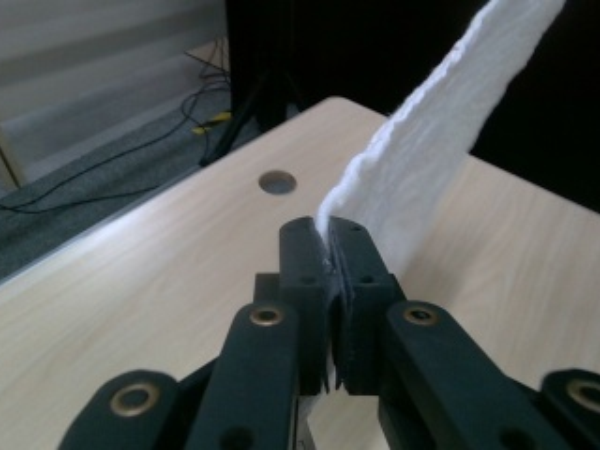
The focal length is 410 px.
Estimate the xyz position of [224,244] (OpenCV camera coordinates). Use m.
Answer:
(-0.083, 0.021, 0.438)

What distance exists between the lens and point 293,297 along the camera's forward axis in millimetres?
77

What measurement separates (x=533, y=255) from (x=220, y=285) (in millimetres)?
354

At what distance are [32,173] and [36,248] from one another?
0.36 metres

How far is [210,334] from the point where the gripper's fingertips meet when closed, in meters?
0.28

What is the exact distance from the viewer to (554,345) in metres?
0.40

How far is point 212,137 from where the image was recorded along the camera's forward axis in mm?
1678

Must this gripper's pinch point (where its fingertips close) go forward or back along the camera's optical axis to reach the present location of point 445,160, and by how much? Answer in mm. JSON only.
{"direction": "forward", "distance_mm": 60}

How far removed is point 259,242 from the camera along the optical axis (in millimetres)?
447

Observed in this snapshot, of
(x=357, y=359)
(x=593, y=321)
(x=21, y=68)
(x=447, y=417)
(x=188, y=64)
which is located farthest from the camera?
(x=188, y=64)

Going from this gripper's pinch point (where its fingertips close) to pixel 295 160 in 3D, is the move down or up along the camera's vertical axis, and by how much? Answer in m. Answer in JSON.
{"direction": "up", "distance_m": 0.095}

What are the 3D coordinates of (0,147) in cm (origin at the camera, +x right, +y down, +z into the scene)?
(-95.5, -24.9, 123.6)

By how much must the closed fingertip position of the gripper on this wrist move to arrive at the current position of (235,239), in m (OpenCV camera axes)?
(-0.077, 0.009, 0.333)

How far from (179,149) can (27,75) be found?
56.0cm

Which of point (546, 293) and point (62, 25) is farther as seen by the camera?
point (62, 25)

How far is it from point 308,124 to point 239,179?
167 millimetres

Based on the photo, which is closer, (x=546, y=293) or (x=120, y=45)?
(x=546, y=293)

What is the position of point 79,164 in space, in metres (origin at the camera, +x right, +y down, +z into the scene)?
(-0.825, -0.228, 1.470)

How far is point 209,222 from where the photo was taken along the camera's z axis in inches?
18.11

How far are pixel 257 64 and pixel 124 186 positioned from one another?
63.2 cm

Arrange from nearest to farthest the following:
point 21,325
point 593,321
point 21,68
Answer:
point 21,325
point 593,321
point 21,68

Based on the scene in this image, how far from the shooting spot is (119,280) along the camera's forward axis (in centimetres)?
39.2

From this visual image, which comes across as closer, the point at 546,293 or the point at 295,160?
the point at 546,293

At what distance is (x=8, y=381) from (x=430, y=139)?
0.36 meters

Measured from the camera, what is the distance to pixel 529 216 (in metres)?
0.52

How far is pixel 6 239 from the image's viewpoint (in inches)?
47.10

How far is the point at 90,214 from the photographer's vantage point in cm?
130.4
